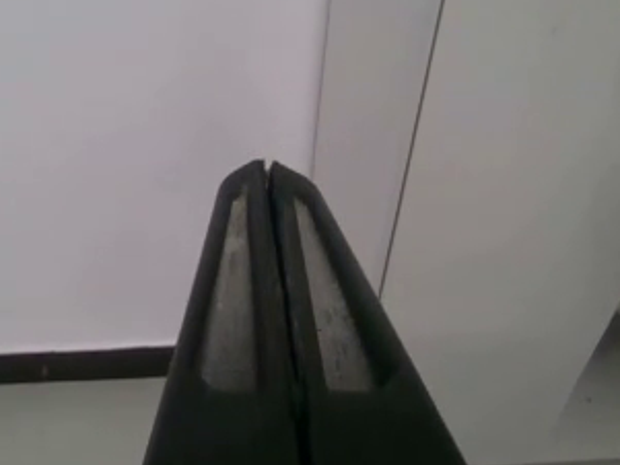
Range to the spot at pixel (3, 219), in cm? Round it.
72 centimeters
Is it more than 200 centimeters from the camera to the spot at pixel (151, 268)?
no
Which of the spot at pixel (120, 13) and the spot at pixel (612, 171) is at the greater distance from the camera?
the spot at pixel (120, 13)
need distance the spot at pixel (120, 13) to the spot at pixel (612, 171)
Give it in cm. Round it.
43 centimeters
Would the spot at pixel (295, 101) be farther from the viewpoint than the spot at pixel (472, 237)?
yes
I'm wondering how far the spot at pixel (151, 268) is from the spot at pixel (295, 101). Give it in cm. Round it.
28 centimeters
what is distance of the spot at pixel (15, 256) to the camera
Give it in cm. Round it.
76 centimeters
